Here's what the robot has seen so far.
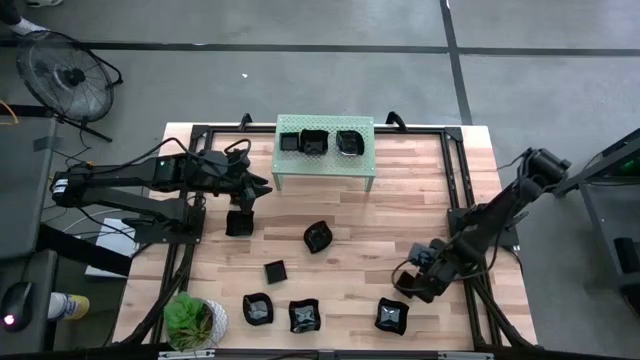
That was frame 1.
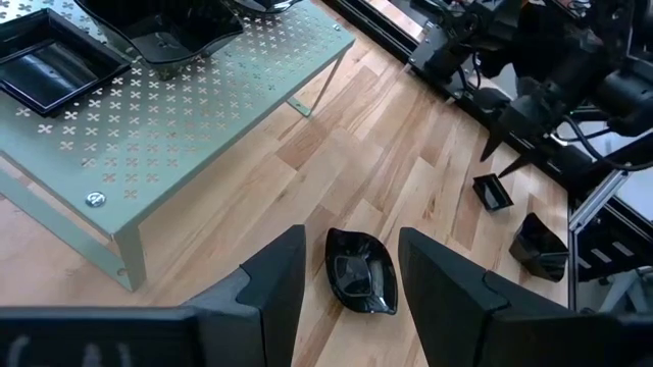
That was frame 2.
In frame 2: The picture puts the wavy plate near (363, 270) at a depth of 14.5 inches.
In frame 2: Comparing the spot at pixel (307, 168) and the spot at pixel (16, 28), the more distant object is the spot at pixel (307, 168).
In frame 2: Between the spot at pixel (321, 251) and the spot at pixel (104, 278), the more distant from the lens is the spot at pixel (321, 251).
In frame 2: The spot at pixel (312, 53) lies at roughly 13.1 inches from the camera.
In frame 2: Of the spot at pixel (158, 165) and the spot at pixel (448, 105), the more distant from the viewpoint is the spot at pixel (448, 105).
